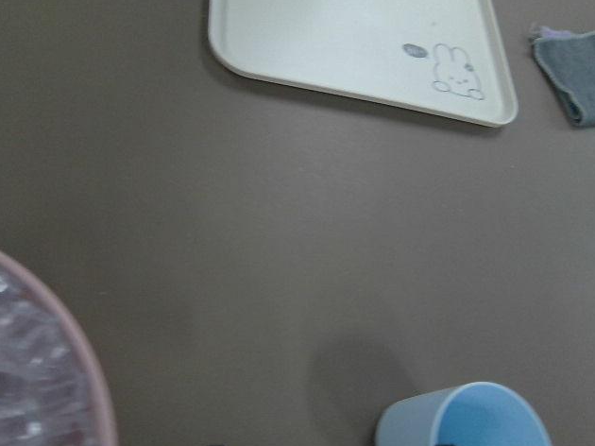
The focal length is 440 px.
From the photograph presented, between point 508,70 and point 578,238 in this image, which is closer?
point 578,238

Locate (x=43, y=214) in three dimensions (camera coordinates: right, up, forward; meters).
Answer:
(-0.162, 0.005, 0.280)

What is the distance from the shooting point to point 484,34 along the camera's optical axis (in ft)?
1.599

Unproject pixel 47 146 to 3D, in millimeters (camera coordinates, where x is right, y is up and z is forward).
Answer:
(-168, 51, 296)

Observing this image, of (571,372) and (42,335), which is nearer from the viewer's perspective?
(42,335)

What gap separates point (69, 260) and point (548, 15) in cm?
59.8

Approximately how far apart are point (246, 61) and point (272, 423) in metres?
0.279

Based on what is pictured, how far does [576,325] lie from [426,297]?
0.500ft

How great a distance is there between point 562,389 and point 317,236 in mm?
239

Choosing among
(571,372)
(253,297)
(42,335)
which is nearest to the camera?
(42,335)

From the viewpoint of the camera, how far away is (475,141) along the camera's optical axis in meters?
0.424

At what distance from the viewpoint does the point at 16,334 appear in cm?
17.9

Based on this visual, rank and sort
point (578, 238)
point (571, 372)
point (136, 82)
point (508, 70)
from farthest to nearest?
point (508, 70) > point (578, 238) > point (571, 372) > point (136, 82)

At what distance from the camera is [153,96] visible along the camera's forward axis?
33.3 cm

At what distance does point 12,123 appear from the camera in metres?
0.294

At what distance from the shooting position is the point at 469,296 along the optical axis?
36.0cm

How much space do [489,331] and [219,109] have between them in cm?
28.0

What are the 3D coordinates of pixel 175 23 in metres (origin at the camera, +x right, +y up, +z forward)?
(-0.101, 0.165, 0.363)

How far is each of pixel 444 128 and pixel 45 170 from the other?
0.336 metres

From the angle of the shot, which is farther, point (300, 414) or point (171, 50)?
point (171, 50)

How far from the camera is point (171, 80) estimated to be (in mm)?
343

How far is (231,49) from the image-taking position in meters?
0.369

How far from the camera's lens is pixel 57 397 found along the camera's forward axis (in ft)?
0.610
